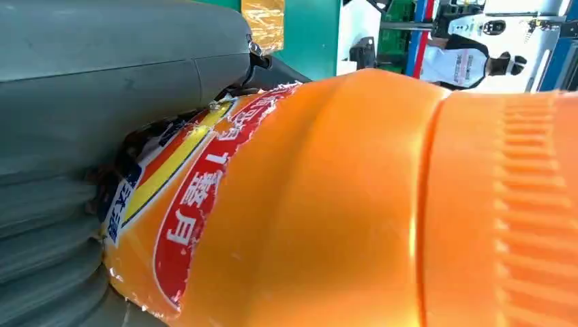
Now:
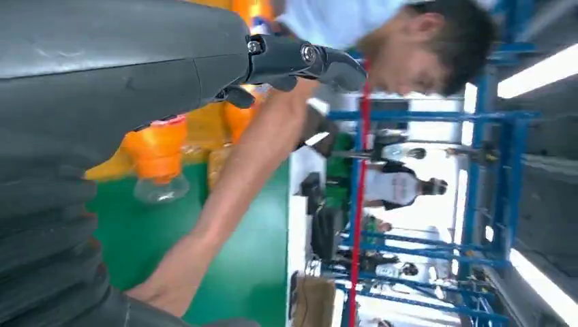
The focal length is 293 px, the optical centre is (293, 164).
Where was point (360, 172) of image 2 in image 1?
[419, 45]
